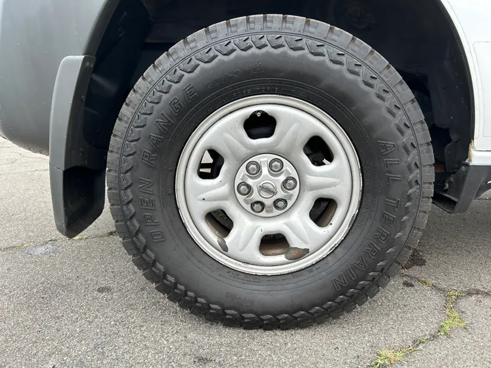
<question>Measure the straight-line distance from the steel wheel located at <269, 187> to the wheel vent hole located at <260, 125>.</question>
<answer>~6.6in</answer>
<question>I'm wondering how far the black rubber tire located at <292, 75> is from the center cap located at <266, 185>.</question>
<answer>~10.3in</answer>
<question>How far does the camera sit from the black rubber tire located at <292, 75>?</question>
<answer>~39.1in</answer>
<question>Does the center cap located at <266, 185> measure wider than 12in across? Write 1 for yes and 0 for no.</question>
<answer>0</answer>
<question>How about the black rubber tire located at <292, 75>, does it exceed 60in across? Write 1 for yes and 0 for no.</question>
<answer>0</answer>
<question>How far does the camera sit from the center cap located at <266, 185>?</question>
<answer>~41.4in</answer>
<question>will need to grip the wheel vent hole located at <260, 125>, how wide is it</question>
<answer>~3.2in</answer>
